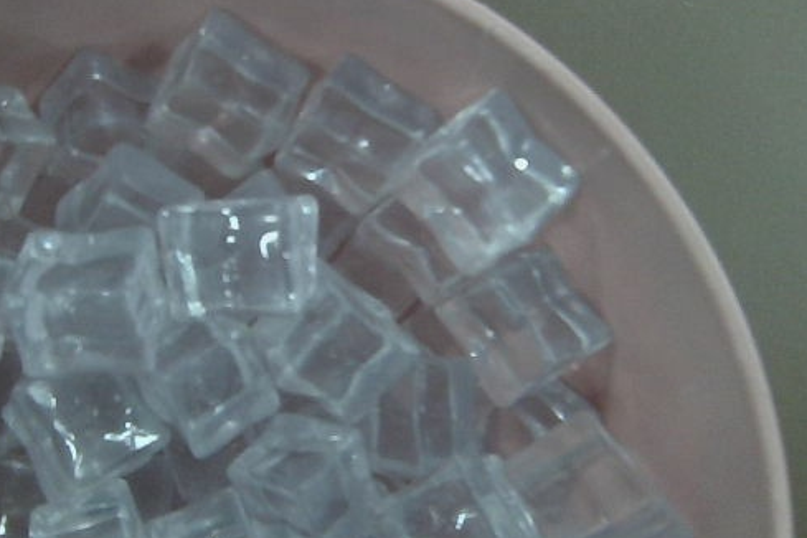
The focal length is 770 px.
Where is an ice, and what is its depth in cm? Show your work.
Location: (86, 309)
Endpoints: (7, 305), (160, 300)
Size in the image = sqrt((160 - 7)^2 + (305 - 300)^2) = 153 px
Actual size: about 3.3 cm
Depth = focal length * actual size / size in the image = 770 * 3.3 / 153 = 16.6 cm
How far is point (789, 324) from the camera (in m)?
0.24
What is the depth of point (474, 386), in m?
0.19
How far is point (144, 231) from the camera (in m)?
0.17
